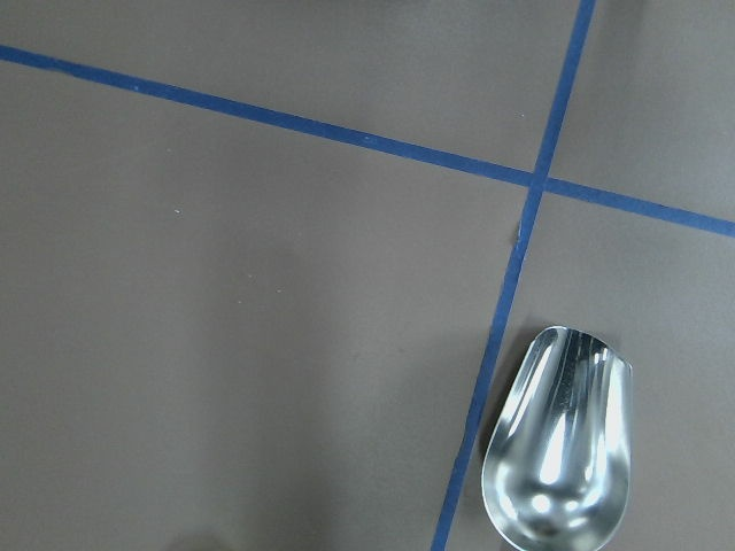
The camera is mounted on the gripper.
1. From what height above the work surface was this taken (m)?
0.375 m
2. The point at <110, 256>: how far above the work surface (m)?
0.000 m
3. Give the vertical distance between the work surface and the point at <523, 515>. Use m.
0.020 m
